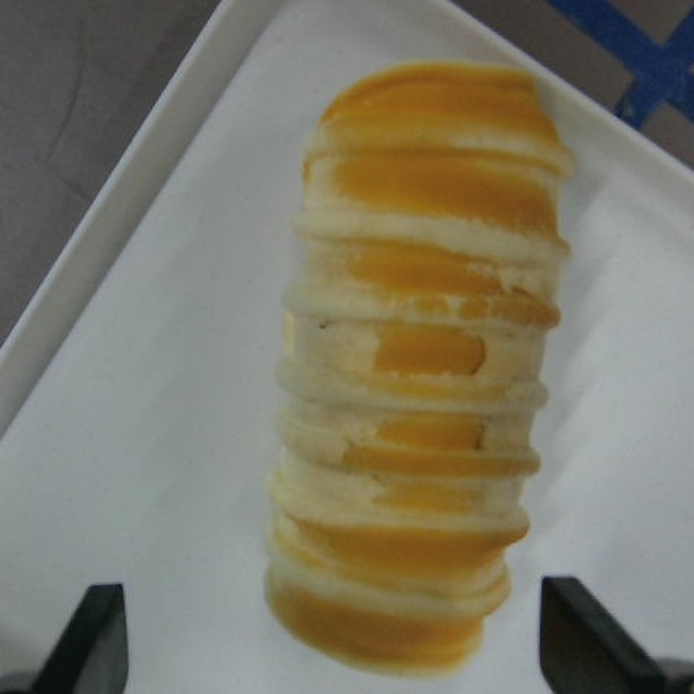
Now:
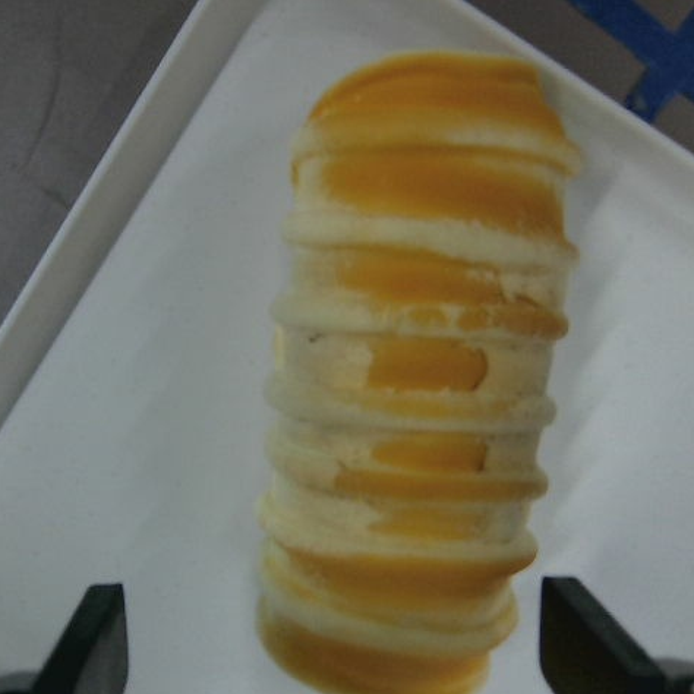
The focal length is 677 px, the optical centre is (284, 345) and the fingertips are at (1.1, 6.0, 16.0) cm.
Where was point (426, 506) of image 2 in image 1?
[427, 481]
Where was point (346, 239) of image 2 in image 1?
[356, 233]
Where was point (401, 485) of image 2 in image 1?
[405, 461]
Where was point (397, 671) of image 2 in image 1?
[399, 635]
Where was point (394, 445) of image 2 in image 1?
[398, 425]
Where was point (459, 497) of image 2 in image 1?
[457, 473]
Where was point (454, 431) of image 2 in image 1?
[454, 412]
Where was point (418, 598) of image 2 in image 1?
[418, 566]
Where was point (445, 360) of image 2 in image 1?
[447, 347]
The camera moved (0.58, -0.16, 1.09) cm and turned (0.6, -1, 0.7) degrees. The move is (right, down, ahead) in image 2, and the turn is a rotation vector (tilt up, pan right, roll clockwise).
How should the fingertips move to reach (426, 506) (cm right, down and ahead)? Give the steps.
Match in image 1: (427, 481)
Lens distortion: small
Corrected for the turn = (427, 481) rotated by (-0.6, 1, -0.7) degrees = (441, 487)
Disparity in y = 487 − 506 = -19 px
Pixels from centre = 487 − 345 = 142 px
Depth = (focal length × move down − pixels from centre × move ahead) ÷ disparity = (677 × (-0.16) − 142 × 1.09) ÷ (-19) = (-108.32 − 154.78) ÷ (-19) = -263.1 ÷ (-19) = 13.8 cm
Right of the camera = (x − centre x) × depth ÷ focal length = (426 − 284) × 13.8 ÷ 677 = 2.9 cm
Down from the camera = (y − centre y) × depth ÷ focal length = (506 − 345) × 13.8 ÷ 677 = 3.3 cm
Offset = (right, down, depth) − fingertips = (2.9, 3.3, 13.8) − (1.1, 6.0, 16.0) = (1.8, -2.7, -2.2) cm
Would closing now pinch that exact spot? no
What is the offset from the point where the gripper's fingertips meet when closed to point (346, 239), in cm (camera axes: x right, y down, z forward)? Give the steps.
Match in image 1: (356, 233)
Lens distortion: small
Corrected for the turn = (356, 233) rotated by (-0.6, 1, -0.7) degrees = (367, 239)
Disparity in x = 367 − 346 = 21 px
Pixels from centre = 367 − 284 = 83 px
Depth = (focal length × move right − pixels from centre × move ahead) ÷ disparity = (677 × 0.58 − 83 × 1.09) ÷ 21 = (392.66 − 90.47) ÷ 21 = 302.19 ÷ 21 = 14.4 cm
Right of the camera = (x − centre x) × depth ÷ focal length = (346 − 284) × 14.4 ÷ 677 = 1.3 cm
Down from the camera = (y − centre y) × depth ÷ focal length = (239 − 345) × 14.4 ÷ 677 = -2.3 cm
Offset = (right, down, depth) − fingertips = (1.3, -2.3, 14.4) − (1.1, 6.0, 16.0) = (0.2, -8.3, -1.6) cm
Would closing now pinch that exact spot? no
